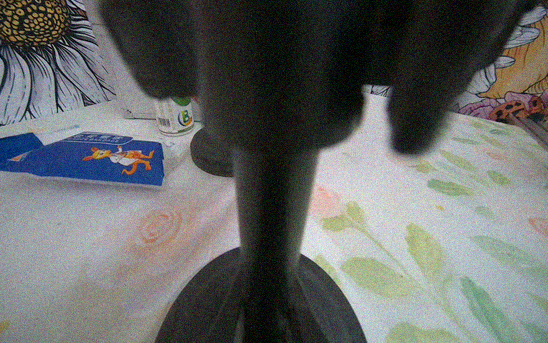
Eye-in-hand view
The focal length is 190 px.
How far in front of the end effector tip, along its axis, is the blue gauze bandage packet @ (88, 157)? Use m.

0.101

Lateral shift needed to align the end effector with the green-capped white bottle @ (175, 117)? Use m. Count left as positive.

0.131

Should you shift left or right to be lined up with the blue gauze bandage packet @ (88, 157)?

left

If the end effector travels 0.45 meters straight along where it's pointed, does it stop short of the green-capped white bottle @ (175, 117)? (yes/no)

No

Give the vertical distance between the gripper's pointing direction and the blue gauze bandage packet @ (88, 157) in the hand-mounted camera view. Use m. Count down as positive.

-0.014

